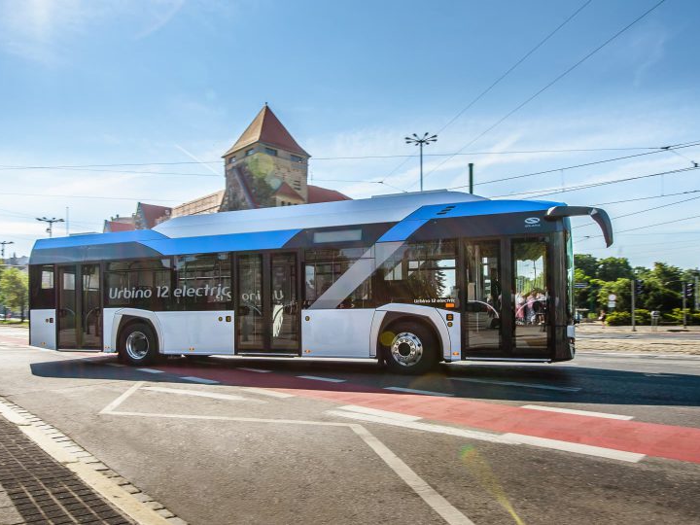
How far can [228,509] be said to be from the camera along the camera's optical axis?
3.46 meters

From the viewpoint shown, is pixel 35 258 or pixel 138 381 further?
pixel 35 258

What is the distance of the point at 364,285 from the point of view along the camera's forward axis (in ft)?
33.0

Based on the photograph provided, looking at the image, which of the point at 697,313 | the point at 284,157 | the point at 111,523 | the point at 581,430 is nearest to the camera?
the point at 111,523

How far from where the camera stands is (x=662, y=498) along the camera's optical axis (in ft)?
11.9

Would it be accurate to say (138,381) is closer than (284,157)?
Yes

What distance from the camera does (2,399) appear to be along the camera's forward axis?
761 cm

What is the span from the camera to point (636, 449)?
15.7 feet

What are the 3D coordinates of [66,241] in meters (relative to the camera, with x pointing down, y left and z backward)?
(-0.52, 7.02, -13.06)

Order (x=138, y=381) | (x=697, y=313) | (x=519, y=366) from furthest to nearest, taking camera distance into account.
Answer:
(x=697, y=313) → (x=519, y=366) → (x=138, y=381)

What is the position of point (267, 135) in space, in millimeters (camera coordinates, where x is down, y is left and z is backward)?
(-17716, 11511, -74370)

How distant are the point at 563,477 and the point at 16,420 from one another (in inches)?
229

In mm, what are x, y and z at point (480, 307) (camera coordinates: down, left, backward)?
(782, -2255, -9292)

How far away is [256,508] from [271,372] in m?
7.31

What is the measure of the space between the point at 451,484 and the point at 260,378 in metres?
6.39

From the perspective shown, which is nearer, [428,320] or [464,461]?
[464,461]

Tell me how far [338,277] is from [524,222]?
352cm

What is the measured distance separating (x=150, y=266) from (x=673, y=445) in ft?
34.1

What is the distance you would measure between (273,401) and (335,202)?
15.1ft

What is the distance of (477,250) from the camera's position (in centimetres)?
942

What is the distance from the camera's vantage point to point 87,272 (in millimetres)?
12595

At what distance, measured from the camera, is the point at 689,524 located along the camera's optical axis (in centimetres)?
318

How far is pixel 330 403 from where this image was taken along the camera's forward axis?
7.12m
